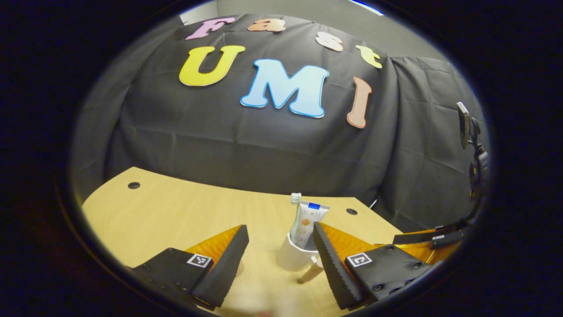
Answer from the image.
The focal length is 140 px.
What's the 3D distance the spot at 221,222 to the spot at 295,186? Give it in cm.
roughly 49.4 centimetres
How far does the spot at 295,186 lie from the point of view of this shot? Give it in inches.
roughly 30.2 inches
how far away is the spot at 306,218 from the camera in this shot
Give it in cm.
roughly 21.3 centimetres
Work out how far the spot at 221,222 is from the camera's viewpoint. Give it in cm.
roughly 34.6 centimetres
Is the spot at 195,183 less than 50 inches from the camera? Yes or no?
yes
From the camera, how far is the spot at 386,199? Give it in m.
roughly 0.786 metres
